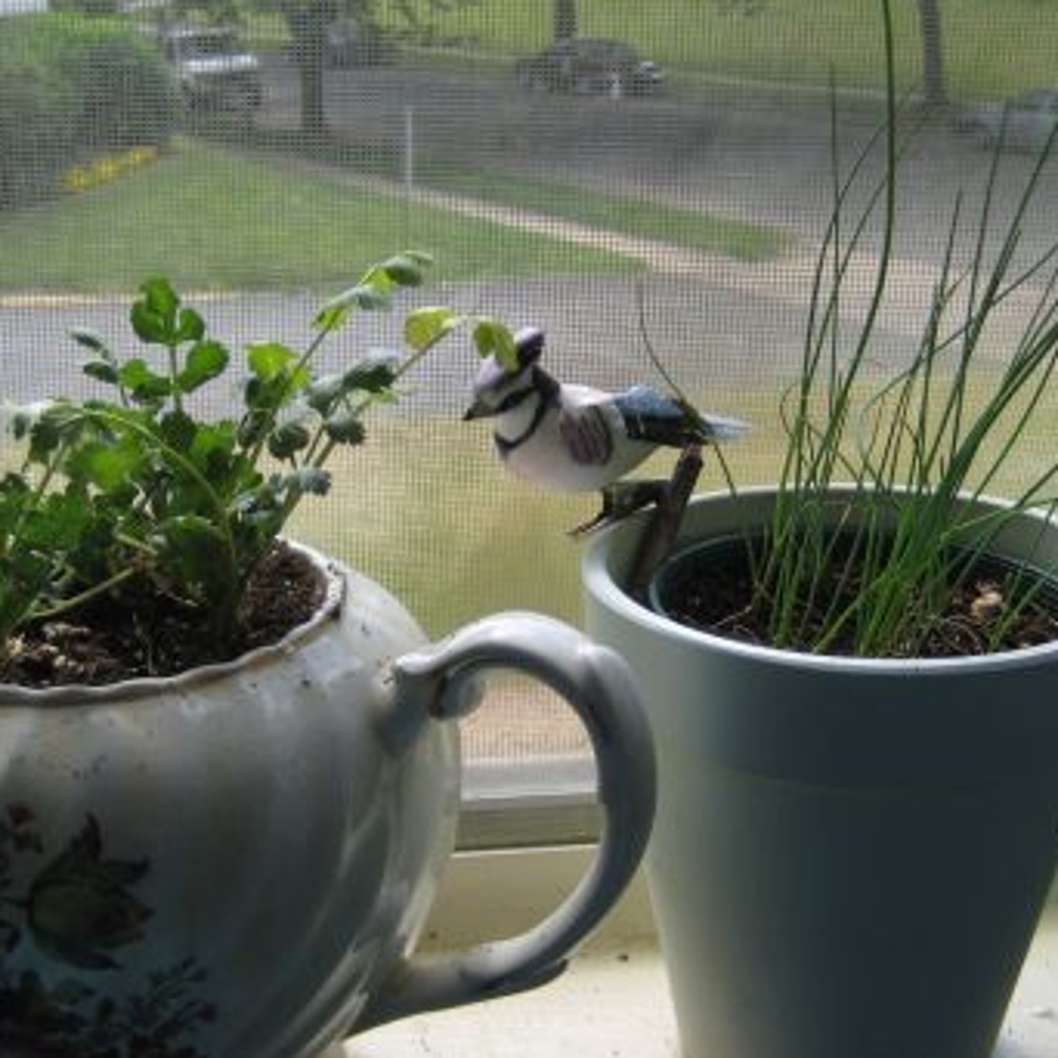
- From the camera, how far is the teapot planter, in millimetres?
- about 586mm
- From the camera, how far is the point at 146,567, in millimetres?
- about 639mm
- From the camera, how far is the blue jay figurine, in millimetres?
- about 680mm
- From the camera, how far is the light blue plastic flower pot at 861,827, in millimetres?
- about 649mm
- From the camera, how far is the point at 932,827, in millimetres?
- about 649mm
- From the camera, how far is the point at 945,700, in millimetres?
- about 631mm
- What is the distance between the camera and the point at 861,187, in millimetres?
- about 756mm
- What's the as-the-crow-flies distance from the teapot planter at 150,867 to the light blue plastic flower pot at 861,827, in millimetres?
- about 177mm
